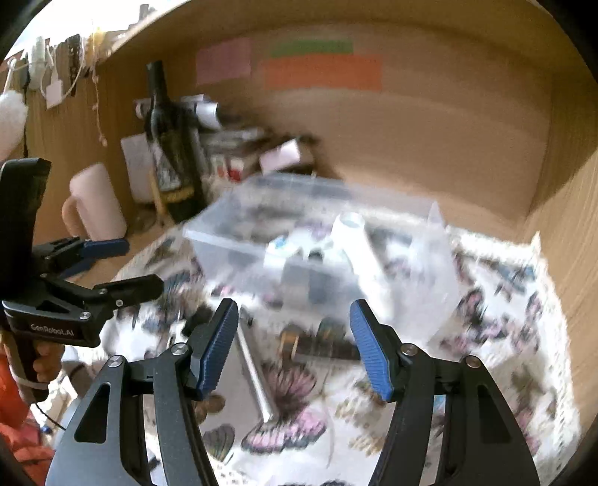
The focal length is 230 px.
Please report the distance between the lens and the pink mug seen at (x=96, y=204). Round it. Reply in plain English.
The depth of the pink mug seen at (x=96, y=204) is 11 inches.

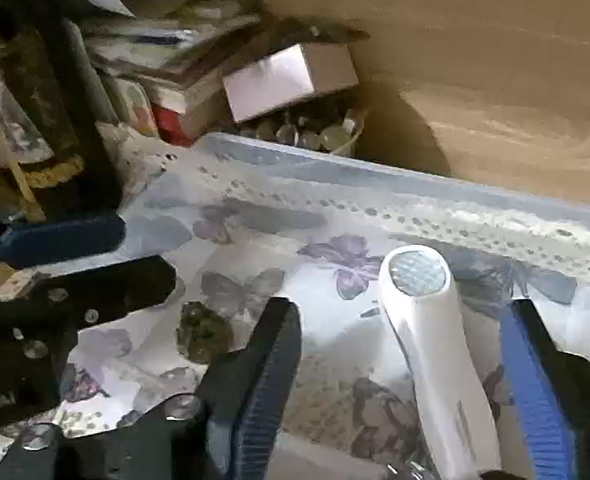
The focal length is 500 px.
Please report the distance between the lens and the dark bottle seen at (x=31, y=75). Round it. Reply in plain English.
The depth of the dark bottle seen at (x=31, y=75) is 12 inches.

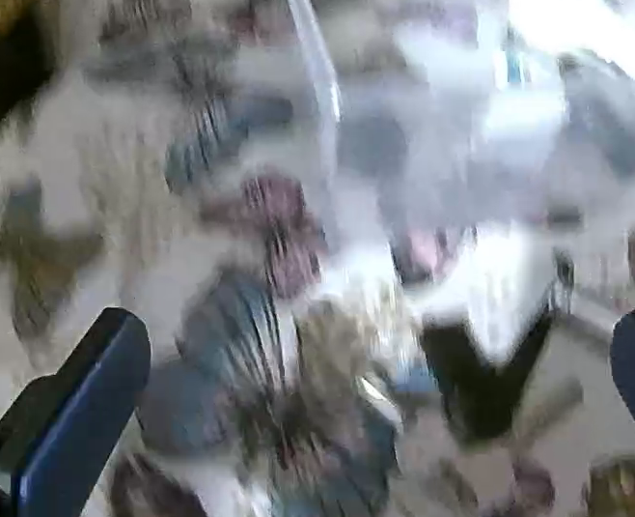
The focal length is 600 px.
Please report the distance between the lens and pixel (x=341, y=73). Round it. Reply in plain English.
The depth of pixel (x=341, y=73) is 10 inches.

